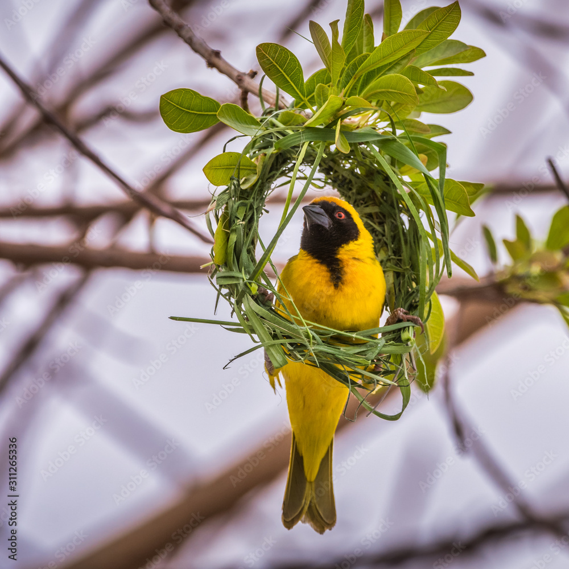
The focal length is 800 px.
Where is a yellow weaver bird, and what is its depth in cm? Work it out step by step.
Location: (334, 304)
Endpoints: (304, 522), (338, 199)
Apparent size = sqrt((338 - 304)**2 + (522 - 199)**2) = 325 px
True size ~ 13.2 cm
Distance = focal length * true size / apparent size = 800 * 13.2 / 325 = 32.5 cm
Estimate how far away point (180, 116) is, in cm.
26.7
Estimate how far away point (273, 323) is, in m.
0.27
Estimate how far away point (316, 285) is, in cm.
31.4
